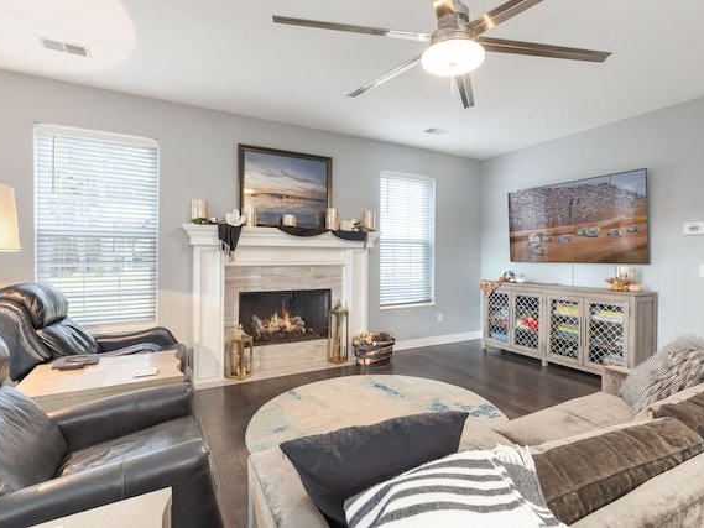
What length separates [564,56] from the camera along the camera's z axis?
178 centimetres

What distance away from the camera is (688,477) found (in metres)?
0.87

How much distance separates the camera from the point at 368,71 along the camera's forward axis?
119 inches

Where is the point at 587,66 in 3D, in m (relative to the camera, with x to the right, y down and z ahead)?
(1.83, -1.54, 2.84)

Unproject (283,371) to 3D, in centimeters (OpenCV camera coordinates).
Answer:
(-73, 116, 402)

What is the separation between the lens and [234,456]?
236 cm

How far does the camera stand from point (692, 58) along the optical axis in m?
2.74

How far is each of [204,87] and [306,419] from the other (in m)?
2.96

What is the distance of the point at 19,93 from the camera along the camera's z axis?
3167mm

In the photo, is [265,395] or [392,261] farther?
[392,261]

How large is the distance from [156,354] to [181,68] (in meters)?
2.24

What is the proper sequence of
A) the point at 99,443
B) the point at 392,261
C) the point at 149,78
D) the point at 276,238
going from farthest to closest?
the point at 392,261 > the point at 276,238 > the point at 149,78 > the point at 99,443

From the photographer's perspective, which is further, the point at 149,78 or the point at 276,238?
the point at 276,238

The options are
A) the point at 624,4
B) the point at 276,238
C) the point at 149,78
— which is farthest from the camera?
the point at 276,238

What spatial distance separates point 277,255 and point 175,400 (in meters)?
2.40

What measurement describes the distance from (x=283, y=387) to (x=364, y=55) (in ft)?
9.65

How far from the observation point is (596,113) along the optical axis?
12.6 ft

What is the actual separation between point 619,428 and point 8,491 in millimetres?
1807

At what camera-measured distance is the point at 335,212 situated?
437cm

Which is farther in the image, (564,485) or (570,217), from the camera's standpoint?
(570,217)

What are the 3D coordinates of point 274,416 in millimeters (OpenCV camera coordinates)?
(-590, 1157, 2840)

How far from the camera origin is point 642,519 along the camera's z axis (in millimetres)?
749

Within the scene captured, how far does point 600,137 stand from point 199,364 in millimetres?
5005
